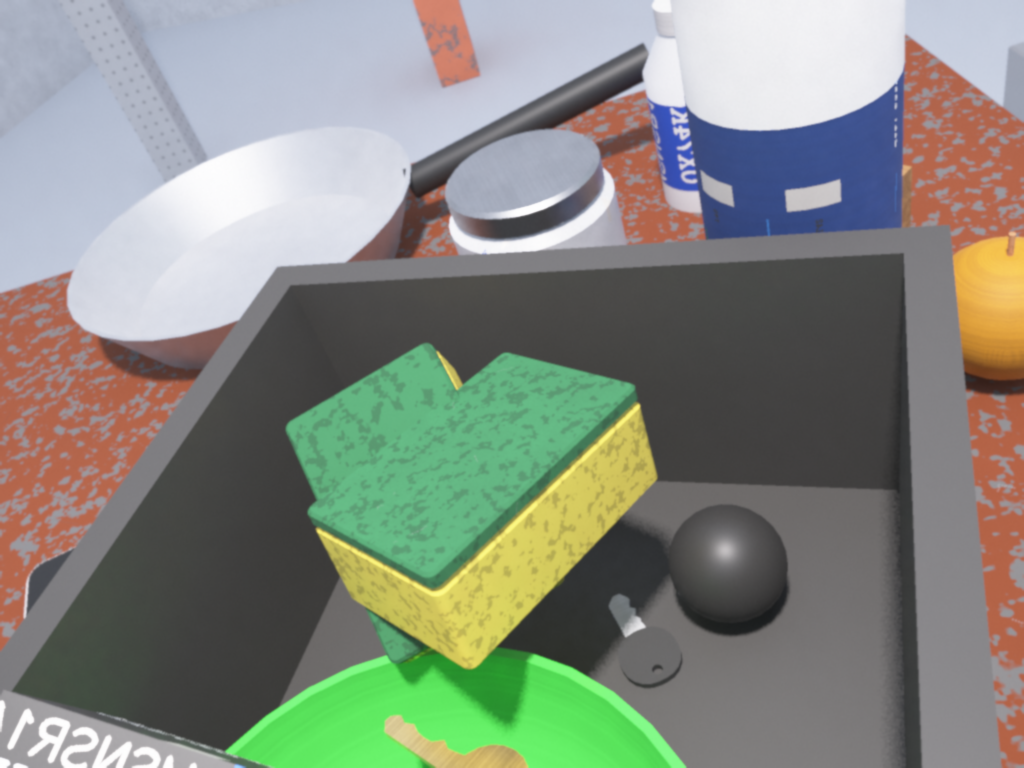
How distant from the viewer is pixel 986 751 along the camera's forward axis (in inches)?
6.92

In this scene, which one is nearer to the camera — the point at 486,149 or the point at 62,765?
the point at 62,765

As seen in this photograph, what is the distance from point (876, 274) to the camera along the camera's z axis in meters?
0.30

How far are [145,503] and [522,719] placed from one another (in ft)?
0.47

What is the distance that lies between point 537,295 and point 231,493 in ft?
0.45

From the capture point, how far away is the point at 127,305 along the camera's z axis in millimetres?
627

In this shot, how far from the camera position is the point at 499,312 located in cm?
35.4

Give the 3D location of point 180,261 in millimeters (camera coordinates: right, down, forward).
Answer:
(-245, -91, 673)

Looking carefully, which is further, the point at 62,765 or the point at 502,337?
the point at 502,337

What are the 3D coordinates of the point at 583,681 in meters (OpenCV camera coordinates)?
(0.022, 0.090, 0.274)

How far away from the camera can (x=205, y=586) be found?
1.072 ft

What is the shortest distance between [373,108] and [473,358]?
2.43m

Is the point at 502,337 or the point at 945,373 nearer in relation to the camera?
the point at 945,373

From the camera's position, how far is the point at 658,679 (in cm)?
32.8

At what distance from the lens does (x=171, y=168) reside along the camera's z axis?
8.523 feet

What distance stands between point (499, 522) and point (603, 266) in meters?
0.12

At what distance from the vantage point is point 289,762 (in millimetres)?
299

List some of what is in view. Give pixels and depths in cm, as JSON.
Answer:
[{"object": "ball", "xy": [728, 563], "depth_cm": 31.5}, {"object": "key", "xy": [644, 648], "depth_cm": 33.9}]
